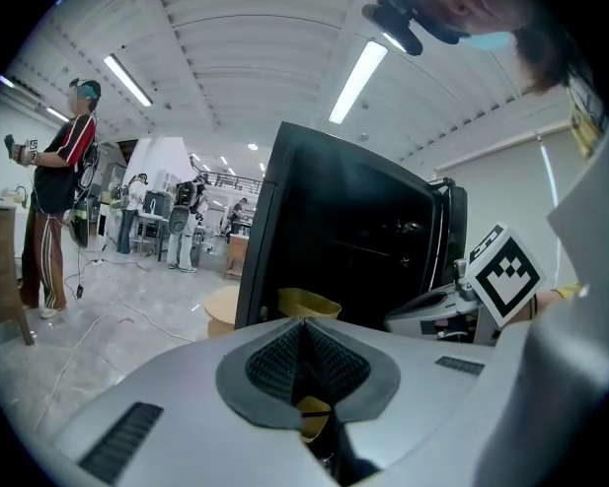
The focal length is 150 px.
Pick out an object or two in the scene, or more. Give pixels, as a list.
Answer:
- person [54,189]

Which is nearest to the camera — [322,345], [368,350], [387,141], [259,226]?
[368,350]

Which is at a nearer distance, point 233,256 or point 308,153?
point 308,153

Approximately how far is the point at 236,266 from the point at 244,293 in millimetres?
2575

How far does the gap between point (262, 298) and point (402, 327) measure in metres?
0.200

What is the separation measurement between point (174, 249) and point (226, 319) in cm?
246.7

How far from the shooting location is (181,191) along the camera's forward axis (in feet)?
7.238

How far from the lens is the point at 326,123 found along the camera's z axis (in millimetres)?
2099

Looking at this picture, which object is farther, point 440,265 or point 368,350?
point 440,265

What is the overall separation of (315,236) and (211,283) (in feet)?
7.161

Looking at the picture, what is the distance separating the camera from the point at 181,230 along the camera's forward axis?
2093 millimetres

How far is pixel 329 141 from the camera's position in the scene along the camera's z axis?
0.215 meters

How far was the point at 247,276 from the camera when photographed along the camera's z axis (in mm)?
206

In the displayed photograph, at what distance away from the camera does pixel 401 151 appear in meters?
2.187

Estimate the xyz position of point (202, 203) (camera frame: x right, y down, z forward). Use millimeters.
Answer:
(-2053, -814, 2632)

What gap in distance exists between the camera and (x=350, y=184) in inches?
11.49

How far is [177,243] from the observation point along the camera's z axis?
2157 mm

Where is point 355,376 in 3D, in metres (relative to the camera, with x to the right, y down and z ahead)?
(0.027, 0.069, 0.060)
